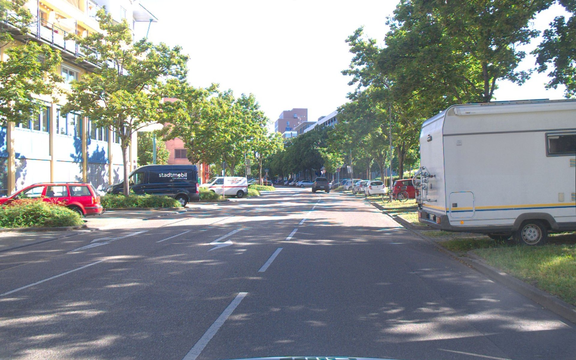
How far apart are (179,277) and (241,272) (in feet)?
3.27

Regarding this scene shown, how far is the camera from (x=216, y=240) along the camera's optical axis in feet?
42.5

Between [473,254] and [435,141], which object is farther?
[435,141]

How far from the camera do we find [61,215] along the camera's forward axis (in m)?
16.4

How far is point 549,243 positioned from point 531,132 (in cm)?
261

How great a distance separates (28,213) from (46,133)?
16503 millimetres

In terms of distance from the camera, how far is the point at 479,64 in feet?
34.5

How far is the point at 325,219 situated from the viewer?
63.5 ft

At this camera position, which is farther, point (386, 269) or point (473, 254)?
point (473, 254)

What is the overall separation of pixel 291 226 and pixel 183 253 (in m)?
6.07

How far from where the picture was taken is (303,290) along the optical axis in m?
6.68

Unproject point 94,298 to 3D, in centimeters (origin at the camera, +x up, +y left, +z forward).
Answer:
(-156, 267, 653)

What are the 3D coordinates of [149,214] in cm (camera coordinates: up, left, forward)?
(-174, 694, 2353)

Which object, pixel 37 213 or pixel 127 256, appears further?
pixel 37 213

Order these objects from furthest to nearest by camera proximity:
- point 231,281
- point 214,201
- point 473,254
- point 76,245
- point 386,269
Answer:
point 214,201 → point 76,245 → point 473,254 → point 386,269 → point 231,281

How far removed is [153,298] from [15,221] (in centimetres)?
1161

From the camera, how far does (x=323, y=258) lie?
962 centimetres

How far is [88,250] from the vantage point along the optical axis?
1176cm

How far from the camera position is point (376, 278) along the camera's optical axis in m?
7.61

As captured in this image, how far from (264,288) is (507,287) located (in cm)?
354

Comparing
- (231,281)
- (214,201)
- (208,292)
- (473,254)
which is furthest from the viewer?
(214,201)

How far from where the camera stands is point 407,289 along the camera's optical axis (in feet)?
22.6

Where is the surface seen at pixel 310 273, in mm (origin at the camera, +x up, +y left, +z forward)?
(-1509, -299, 7962)
